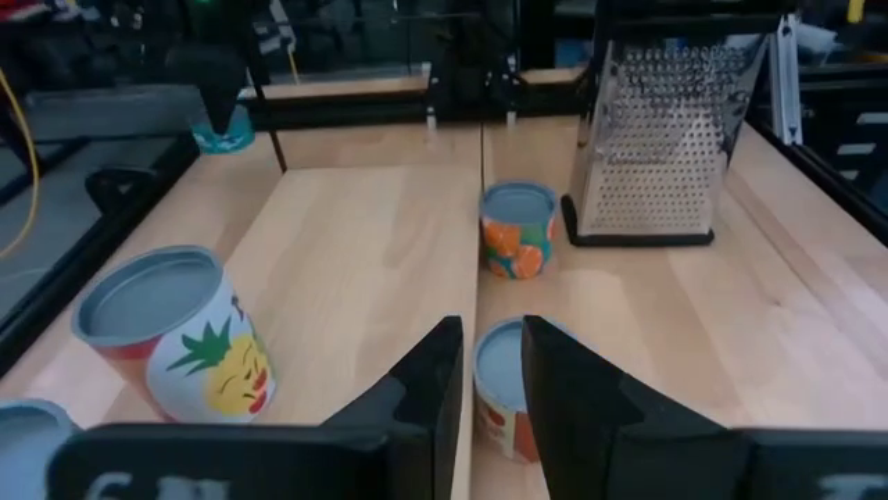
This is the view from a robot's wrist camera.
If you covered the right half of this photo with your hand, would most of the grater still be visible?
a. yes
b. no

b.

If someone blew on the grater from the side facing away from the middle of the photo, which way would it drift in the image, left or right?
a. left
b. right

a.

